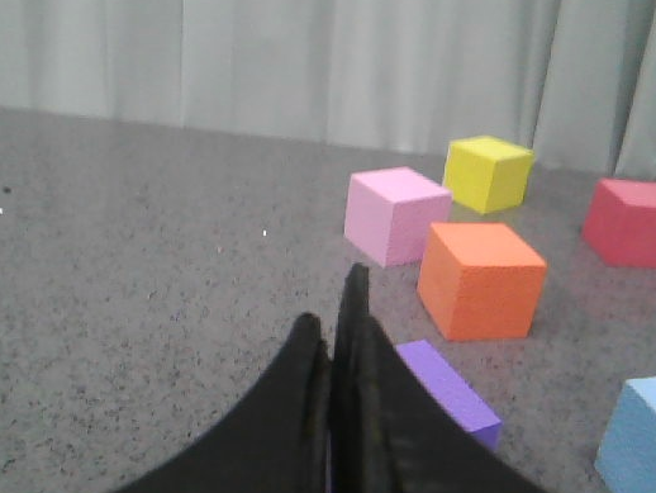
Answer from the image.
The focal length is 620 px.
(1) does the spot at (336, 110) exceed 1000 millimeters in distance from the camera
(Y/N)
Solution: N
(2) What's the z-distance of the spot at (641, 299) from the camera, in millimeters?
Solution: 492 millimeters
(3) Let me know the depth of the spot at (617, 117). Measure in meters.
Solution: 0.746 meters
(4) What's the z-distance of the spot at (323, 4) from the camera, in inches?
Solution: 28.0 inches
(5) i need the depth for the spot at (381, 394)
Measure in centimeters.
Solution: 8.8 centimeters
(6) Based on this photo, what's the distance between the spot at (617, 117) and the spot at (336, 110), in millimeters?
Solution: 343 millimeters
